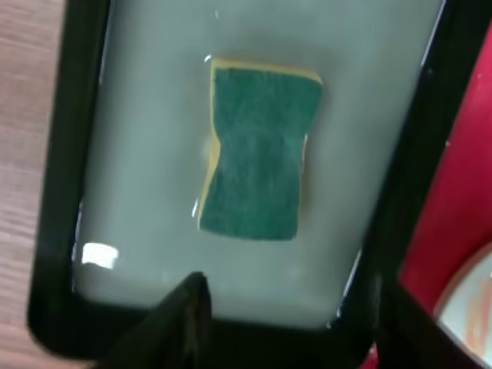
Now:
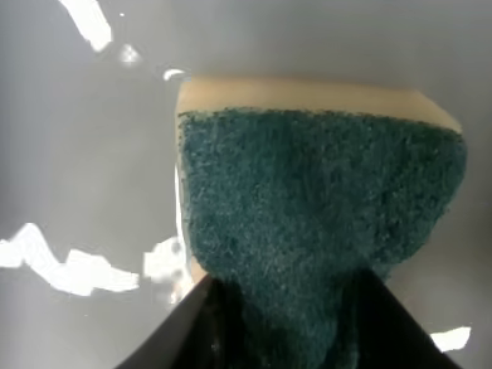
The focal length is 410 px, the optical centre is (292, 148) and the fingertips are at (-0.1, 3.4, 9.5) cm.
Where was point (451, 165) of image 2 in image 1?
[316, 94]
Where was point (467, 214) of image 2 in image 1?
[334, 124]
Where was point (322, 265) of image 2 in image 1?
[264, 134]
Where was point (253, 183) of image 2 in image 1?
[241, 101]
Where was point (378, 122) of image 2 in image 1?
[289, 79]
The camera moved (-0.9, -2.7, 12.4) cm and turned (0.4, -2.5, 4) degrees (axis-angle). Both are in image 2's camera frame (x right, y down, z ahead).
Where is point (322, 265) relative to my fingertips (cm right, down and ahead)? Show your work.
Same point in image 1: (264, 134)
Lens distortion: small
Corrected for the turn = (264, 134) rotated by (-0.4, 2.5, -4) degrees = (281, 138)
Parallax in y = 138 - 265 = -127 px
Pixels from centre = 138 - 148 = -10 px
Depth = (focal length * move down - pixels from centre * move ahead) / parallax = (410 * (-2.7) - (-10) * 12.4) / (-127) = (-1107 - (-124)) / (-127) = -983 / (-127) = 7.7 cm
Right of the camera = (x - centre x) * depth / focal length = (322 - 292) * 7.7 / 410 = 0.6 cm
Down from the camera = (y - centre y) * depth / focal length = (265 - 148) * 7.7 / 410 = 2.2 cm
From the fingertips = (right, down, depth) - fingertips = (0.6, 2.2, 7.7) - (-0.1, 3.4, 9.5) = (0.7, -1.2, -1.8) cm
Between the fingers? no
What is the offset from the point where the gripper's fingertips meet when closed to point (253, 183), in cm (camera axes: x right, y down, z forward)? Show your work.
Same point in image 1: (241, 101)
Lens distortion: small
Corrected for the turn = (241, 101) rotated by (-0.4, 2.5, -4) degrees = (256, 107)
Parallax in y = 107 - 183 = -76 px
Pixels from centre = 107 - 148 = -41 px
Depth = (focal length * move down - pixels from centre * move ahead) / parallax = (410 * (-2.7) - (-41) * 12.4) / (-76) = (-1107 - (-508.4)) / (-76) = -598.6 / (-76) = 7.9 cm
Right of the camera = (x - centre x) * depth / focal length = (253 - 292) * 7.9 / 410 = -0.8 cm
Down from the camera = (y - centre y) * depth / focal length = (183 - 148) * 7.9 / 410 = 0.7 cm
From the fingertips = (right, down, depth) - fingertips = (-0.8, 0.7, 7.9) - (-0.1, 3.4, 9.5) = (-0.7, -2.7, -1.6) cm
Between the fingers? no
